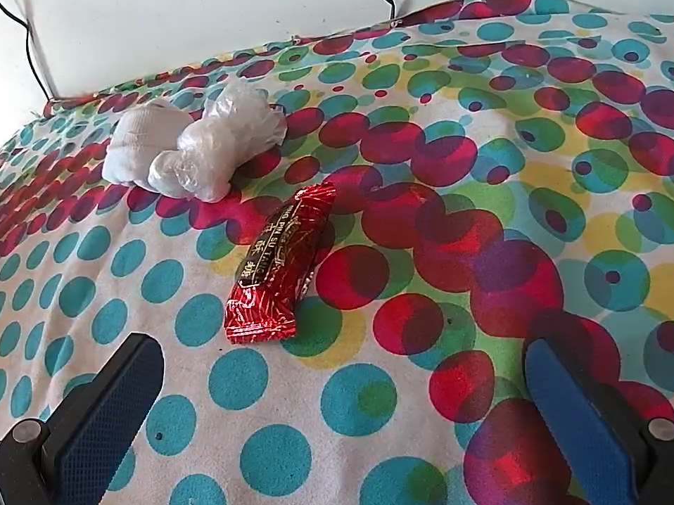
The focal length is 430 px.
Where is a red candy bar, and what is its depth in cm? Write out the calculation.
Location: (280, 273)
Edges: (247, 253), (311, 272)
Apparent size = √((311 - 247)² + (272 - 253)²) = 67 px
True size ≈ 2.5 cm
Depth = focal length × true size / apparent size = 430 × 2.5 / 67 = 16.0 cm
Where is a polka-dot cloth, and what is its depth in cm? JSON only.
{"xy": [487, 297], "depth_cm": 13.2}
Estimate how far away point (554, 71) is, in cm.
20.5
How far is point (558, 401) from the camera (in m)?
0.086
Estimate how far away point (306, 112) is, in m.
0.245
